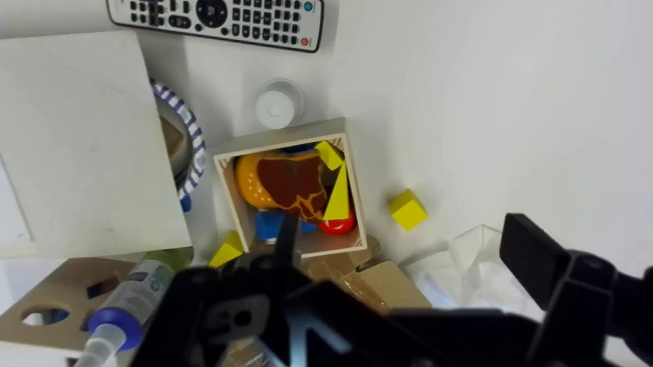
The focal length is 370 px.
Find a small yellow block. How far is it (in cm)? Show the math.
Pixel: (406, 208)
Edges: (396, 197), (418, 224)
Size in pixels = √((418 − 396)² + (224 − 197)²) = 35 px
True size ≈ 3.8 cm
Distance = focal length × true size / size in pixels = 370 × 3.8 / 35 = 40.2 cm
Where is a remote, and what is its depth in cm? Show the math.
Pixel: (273, 23)
Edges: (127, 26), (322, 26)
Size in pixels = 322 − 127 = 195 px
True size ≈ 18.8 cm
Distance = focal length × true size / size in pixels = 370 × 18.8 / 195 = 35.7 cm
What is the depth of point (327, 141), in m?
0.353
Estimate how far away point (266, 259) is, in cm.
11.5
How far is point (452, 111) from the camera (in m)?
0.391
